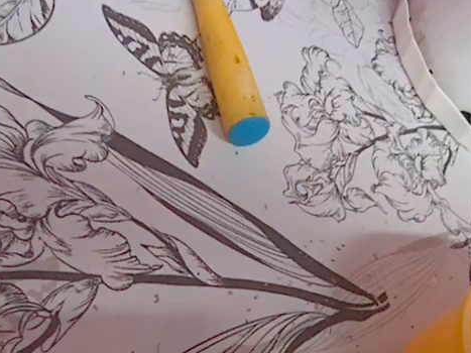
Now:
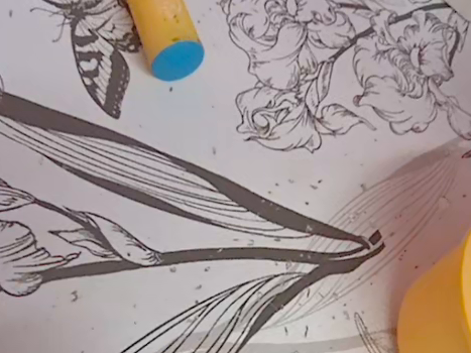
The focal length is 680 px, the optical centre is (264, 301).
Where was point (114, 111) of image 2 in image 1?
[194, 161]
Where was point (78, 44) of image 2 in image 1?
[170, 106]
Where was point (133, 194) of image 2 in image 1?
[204, 227]
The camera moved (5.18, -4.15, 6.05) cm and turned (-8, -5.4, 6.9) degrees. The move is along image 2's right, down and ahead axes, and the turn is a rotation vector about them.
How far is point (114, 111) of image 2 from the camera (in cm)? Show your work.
In image 1: (194, 161)
Lens distortion: small, but non-square pixels can throw off triangulation
Estimated depth ~ 30.4 cm
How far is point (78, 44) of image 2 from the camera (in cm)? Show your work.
In image 1: (170, 106)
Lens distortion: small, but non-square pixels can throw off triangulation
Estimated depth ~ 30.6 cm
